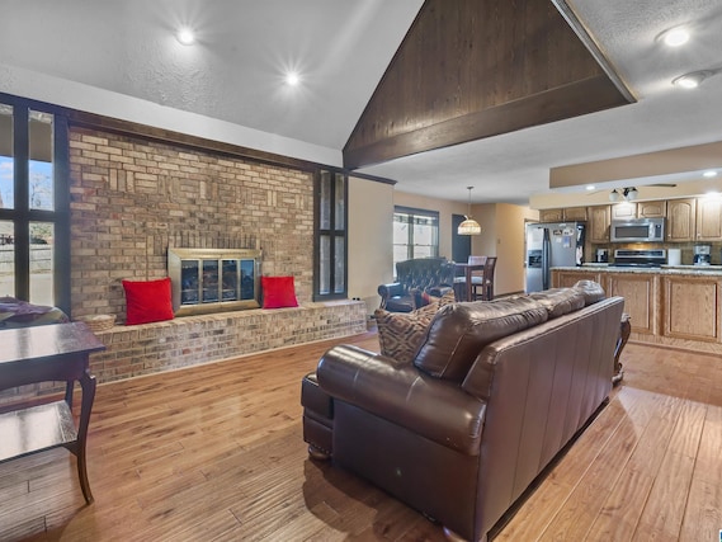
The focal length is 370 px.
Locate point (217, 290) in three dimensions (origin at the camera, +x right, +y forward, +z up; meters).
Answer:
(-1.67, 4.23, -0.22)

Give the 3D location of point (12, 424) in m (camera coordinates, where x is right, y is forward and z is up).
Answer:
(-1.68, 1.71, -0.74)

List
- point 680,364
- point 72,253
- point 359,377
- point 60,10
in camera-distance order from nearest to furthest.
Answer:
point 359,377
point 60,10
point 72,253
point 680,364

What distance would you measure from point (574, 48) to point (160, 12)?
11.4 ft

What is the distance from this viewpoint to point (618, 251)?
7.23 m

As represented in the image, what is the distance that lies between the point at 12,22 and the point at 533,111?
4.34 metres

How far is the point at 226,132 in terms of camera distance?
13.8ft

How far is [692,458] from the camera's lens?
2.15 meters

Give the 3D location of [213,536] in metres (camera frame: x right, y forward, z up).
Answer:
(-0.60, 1.49, -1.08)

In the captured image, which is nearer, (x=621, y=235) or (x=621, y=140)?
(x=621, y=140)

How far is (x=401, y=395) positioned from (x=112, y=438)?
191 centimetres

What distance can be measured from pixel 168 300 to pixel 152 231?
720mm

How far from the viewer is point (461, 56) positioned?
3.95 meters

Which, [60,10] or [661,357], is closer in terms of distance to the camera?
[60,10]

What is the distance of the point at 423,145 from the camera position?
14.3ft

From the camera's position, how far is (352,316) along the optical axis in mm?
5234

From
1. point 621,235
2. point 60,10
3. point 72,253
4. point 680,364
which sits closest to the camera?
point 60,10

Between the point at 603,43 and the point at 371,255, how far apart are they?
4035 millimetres

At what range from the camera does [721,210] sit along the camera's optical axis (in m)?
6.14

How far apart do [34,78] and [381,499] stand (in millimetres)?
4132

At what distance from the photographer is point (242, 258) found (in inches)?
174

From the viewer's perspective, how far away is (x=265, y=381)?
327 cm

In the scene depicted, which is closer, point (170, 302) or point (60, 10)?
point (60, 10)
